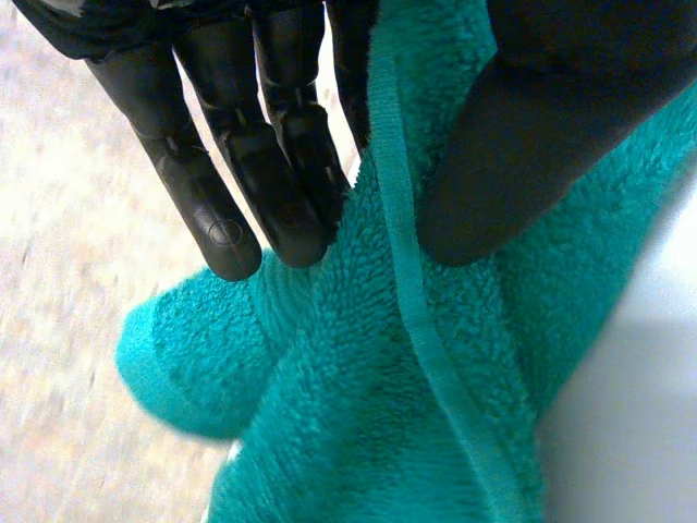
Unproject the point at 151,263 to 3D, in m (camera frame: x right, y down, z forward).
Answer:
(-0.212, -0.002, 0.457)

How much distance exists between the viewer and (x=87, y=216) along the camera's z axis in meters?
0.440

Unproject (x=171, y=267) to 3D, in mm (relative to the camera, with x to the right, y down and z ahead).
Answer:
(-194, 2, 465)

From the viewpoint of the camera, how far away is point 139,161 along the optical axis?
0.478 metres

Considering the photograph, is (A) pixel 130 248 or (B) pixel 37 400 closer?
(B) pixel 37 400

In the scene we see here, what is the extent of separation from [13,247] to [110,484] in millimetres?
241

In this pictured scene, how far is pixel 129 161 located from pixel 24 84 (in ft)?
0.411

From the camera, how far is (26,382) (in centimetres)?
38.3

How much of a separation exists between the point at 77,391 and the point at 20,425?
0.158 feet

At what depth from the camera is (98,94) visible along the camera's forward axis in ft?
1.565

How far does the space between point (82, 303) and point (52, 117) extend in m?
0.204

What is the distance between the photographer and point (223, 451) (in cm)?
44.0

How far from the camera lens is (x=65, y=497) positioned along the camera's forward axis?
0.375 metres

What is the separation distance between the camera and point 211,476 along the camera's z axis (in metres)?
0.429

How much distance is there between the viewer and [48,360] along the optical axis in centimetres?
39.4

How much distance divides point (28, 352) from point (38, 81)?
28.7 centimetres

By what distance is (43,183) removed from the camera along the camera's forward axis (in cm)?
43.0

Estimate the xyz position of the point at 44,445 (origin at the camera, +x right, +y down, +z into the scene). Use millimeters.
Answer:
(-272, 160, 377)

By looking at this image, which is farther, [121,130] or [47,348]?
[121,130]

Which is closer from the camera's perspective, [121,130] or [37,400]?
[37,400]

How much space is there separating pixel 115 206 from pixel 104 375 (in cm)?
17.6
